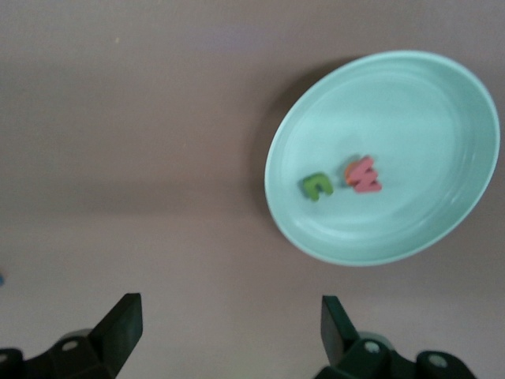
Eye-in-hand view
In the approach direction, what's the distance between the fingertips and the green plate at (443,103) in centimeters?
9.9 cm
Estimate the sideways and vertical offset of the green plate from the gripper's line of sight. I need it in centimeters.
right: 16.8 cm and up: 12.1 cm
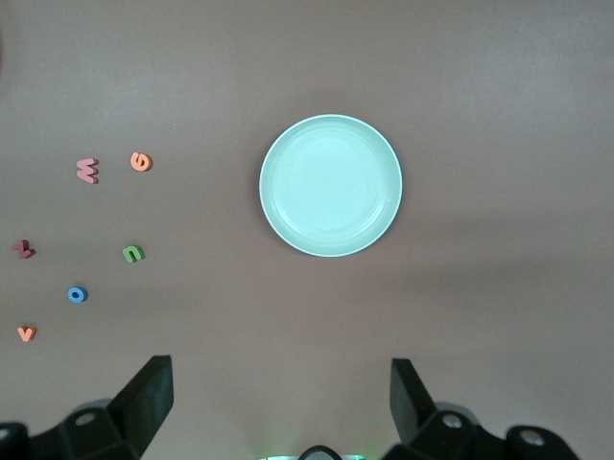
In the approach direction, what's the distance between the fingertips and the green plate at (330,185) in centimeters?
38.4 cm
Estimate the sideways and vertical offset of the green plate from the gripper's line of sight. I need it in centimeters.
right: 4.5 cm and up: 8.2 cm
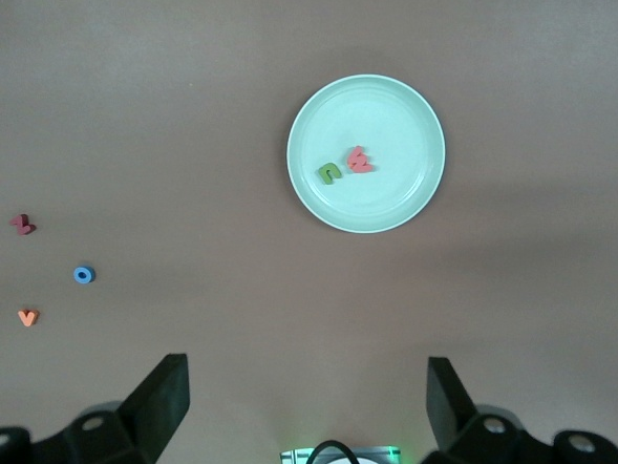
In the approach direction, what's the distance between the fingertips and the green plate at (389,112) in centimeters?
36.8 cm
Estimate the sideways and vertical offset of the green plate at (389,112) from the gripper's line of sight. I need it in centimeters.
right: 7.9 cm and up: 15.1 cm
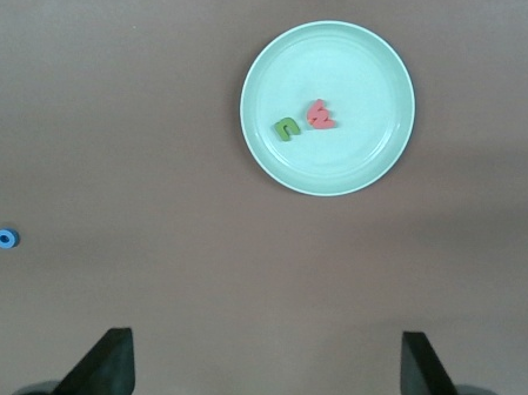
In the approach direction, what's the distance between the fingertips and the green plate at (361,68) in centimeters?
37.7 cm
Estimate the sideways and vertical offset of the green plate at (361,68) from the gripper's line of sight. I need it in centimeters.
right: 8.3 cm and up: 14.0 cm
